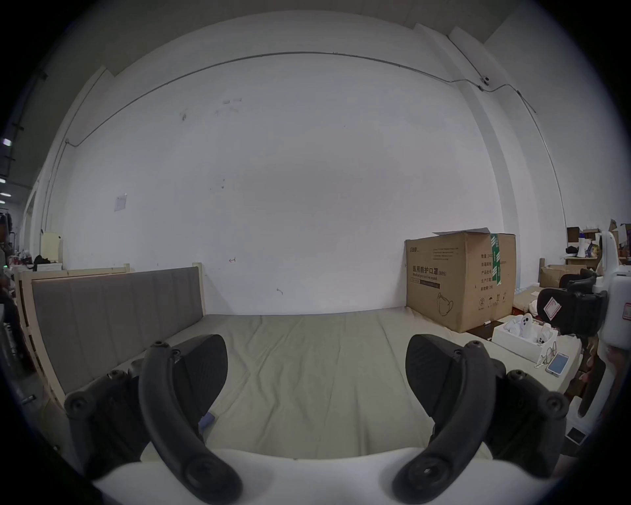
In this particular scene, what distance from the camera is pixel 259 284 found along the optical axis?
1236mm

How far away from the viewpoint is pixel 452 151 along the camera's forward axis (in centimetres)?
133.6

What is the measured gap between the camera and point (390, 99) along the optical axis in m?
1.316

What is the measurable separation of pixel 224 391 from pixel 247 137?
1597 mm

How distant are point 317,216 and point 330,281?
1.499 ft

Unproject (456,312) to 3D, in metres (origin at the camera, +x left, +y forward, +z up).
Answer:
(-0.703, 0.732, -0.296)

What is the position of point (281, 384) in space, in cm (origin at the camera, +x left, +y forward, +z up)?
(10.5, 48.3, -40.6)

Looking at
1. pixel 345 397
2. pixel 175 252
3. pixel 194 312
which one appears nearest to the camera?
pixel 345 397

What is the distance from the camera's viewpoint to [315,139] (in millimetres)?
1277

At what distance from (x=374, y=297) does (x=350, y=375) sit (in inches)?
32.38

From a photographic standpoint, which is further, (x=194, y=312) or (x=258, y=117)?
(x=258, y=117)

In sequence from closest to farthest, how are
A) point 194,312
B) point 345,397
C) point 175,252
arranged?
point 345,397 → point 194,312 → point 175,252

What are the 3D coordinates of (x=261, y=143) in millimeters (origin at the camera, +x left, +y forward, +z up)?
(423, 1254, 856)

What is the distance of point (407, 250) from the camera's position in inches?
50.43

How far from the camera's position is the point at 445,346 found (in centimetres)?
6.6

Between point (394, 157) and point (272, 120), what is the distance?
1.045m

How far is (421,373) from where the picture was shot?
2.84 inches

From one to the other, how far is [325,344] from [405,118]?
6.313 ft

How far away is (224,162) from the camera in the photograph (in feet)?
4.050

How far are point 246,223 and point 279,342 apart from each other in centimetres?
83.0

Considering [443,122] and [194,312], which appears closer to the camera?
[194,312]

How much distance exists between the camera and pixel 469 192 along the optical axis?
134.0cm
